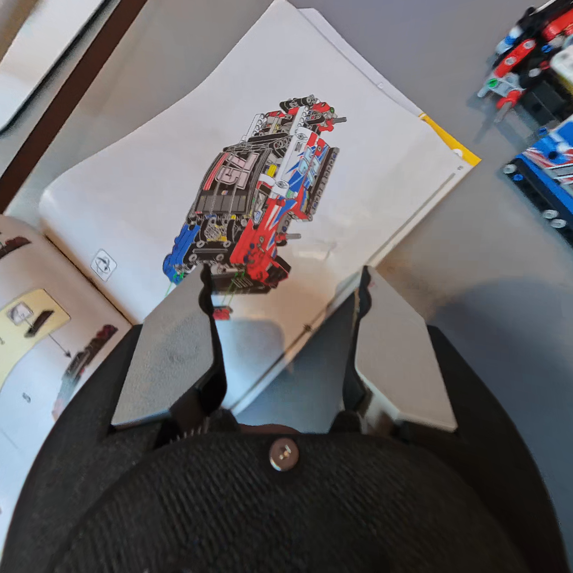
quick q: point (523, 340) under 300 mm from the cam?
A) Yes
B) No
A)
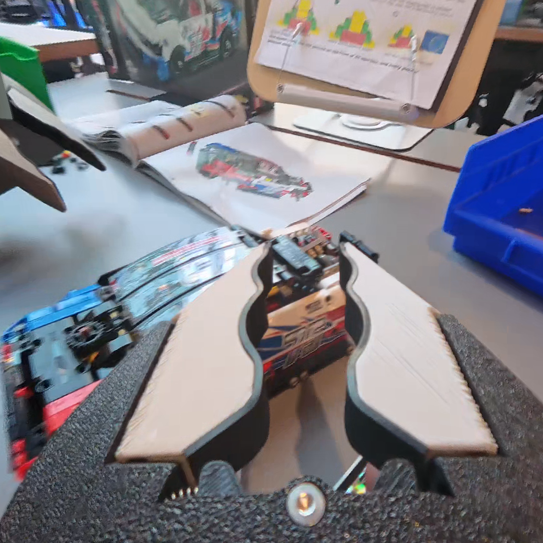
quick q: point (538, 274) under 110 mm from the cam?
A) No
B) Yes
A)
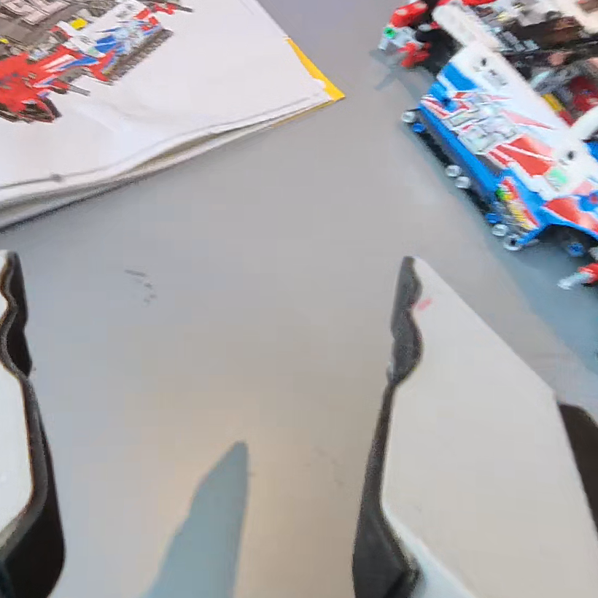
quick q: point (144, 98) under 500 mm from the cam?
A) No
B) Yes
B)
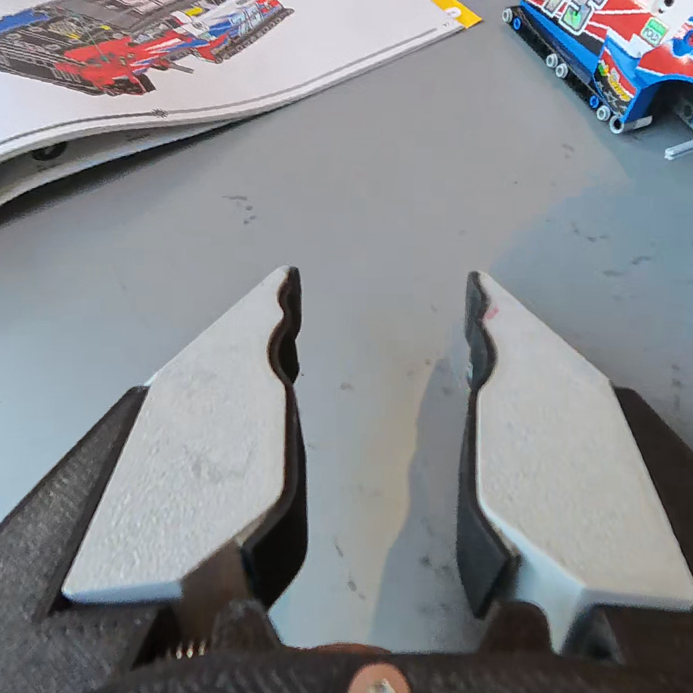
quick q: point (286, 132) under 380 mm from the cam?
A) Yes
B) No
A)
